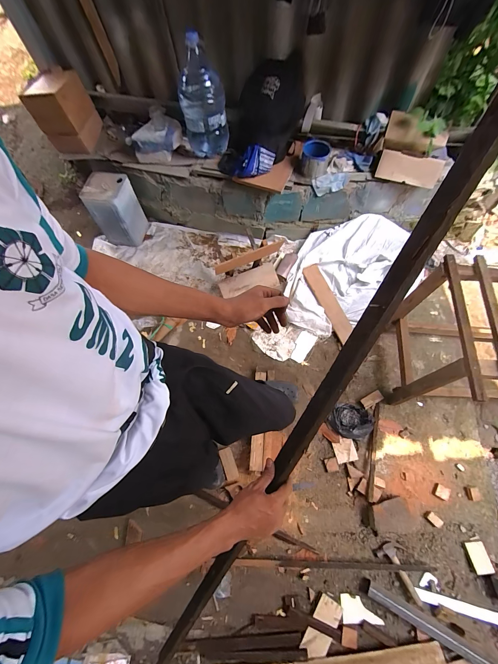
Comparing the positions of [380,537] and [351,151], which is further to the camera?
[351,151]

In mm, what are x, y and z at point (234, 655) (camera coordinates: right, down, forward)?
(-58, 1278, 879)

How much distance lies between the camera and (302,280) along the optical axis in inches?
65.88

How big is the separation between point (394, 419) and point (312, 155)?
1502mm

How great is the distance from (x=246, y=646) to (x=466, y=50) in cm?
286.0

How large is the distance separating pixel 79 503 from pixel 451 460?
154.9 centimetres

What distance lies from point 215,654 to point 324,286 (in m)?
1.824

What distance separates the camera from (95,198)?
1627 millimetres

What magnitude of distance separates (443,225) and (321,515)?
1.253 metres

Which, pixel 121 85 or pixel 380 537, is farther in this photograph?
pixel 121 85

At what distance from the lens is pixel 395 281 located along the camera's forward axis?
1.176 ft

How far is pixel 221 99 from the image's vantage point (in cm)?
153.3

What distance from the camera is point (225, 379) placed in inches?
20.28

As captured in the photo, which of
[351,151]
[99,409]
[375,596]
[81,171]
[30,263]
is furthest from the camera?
[81,171]

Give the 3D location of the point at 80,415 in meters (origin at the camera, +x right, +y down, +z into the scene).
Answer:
(-0.167, 0.085, 0.249)

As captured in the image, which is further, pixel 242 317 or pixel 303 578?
pixel 303 578

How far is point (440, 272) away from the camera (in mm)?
1081

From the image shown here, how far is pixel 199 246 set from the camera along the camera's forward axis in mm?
1882

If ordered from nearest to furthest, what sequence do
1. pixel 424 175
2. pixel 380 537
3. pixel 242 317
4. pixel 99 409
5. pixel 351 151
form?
1. pixel 99 409
2. pixel 242 317
3. pixel 380 537
4. pixel 424 175
5. pixel 351 151

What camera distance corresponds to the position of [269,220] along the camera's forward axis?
177.3 cm

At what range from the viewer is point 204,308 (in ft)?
1.477

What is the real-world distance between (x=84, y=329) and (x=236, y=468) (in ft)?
3.926

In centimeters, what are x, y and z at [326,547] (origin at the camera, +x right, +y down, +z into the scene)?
(34.8, 96.9, 105.3)
